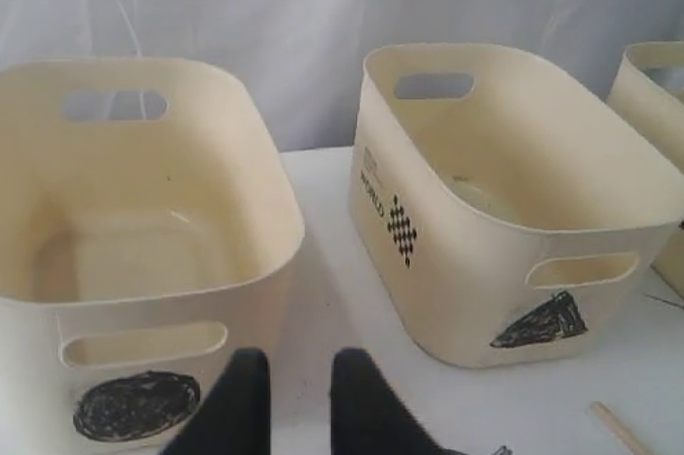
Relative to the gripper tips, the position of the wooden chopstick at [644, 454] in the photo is lower.
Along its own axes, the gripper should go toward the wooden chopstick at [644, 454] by 22.6 centimeters right and 22.8 centimeters down.
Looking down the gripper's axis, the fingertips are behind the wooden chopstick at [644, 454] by 26.0 centimeters.
